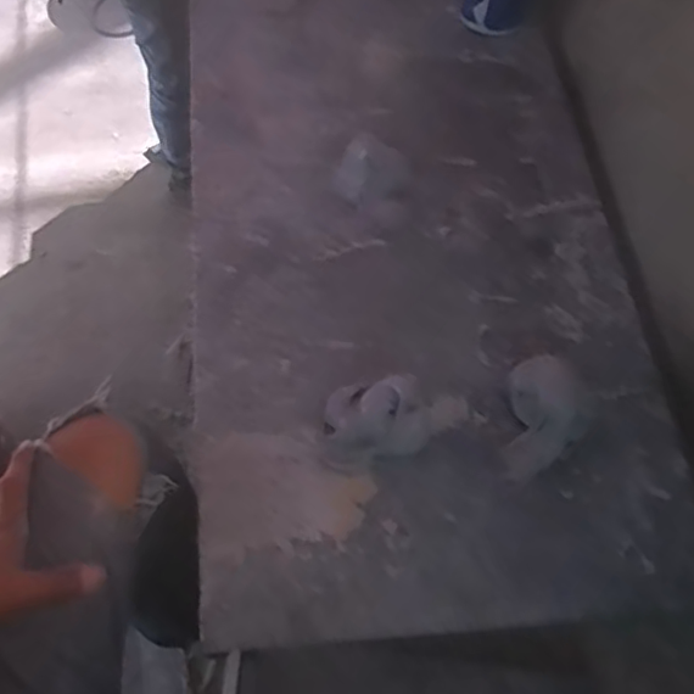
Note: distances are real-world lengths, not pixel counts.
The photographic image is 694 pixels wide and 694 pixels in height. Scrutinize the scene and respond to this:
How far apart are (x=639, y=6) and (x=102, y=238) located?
1.284 m

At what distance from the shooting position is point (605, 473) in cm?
70.9

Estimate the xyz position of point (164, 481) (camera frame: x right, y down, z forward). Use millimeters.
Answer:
(-176, 130, 661)

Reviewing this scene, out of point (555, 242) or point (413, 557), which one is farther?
point (555, 242)

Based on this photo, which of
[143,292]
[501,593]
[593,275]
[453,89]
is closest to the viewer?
[501,593]

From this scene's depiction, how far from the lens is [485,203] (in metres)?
0.833

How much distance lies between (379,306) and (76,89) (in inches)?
63.76

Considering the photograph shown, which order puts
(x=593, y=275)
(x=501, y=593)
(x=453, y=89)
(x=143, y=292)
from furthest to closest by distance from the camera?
1. (x=143, y=292)
2. (x=453, y=89)
3. (x=593, y=275)
4. (x=501, y=593)

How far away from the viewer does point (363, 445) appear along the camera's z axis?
2.267 ft

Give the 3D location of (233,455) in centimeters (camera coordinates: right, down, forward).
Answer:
(-11.6, 11.1, 69.7)

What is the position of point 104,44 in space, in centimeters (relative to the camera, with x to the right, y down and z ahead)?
(-73.1, -91.1, 202.2)

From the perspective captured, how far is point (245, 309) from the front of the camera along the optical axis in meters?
0.765

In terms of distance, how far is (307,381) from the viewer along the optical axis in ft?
2.399

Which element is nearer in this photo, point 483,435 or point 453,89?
point 483,435

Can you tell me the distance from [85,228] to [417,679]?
142.9cm

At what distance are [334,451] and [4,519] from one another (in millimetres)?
306

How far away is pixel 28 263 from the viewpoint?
1.680 metres

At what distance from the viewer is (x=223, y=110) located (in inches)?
34.88

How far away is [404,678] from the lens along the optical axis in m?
0.631

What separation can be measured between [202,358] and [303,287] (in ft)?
0.462

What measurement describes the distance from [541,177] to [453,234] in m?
0.144

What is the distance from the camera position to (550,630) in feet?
2.156
